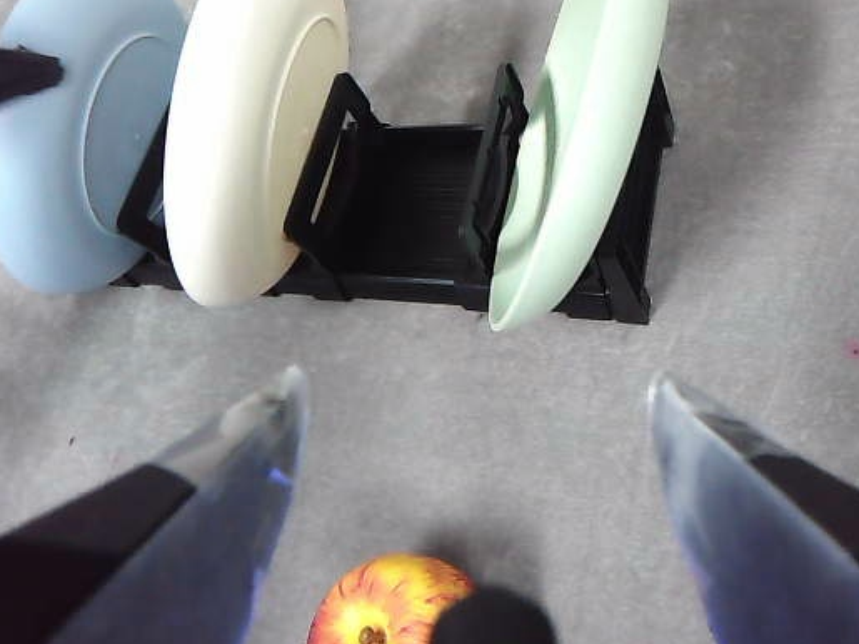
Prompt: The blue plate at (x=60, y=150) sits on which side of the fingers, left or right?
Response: left

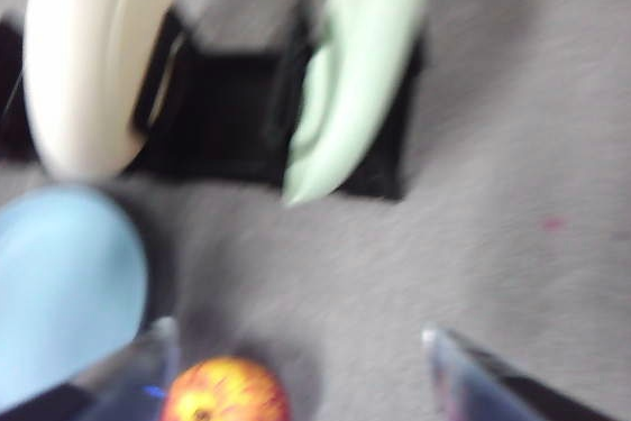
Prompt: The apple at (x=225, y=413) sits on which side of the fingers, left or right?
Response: left

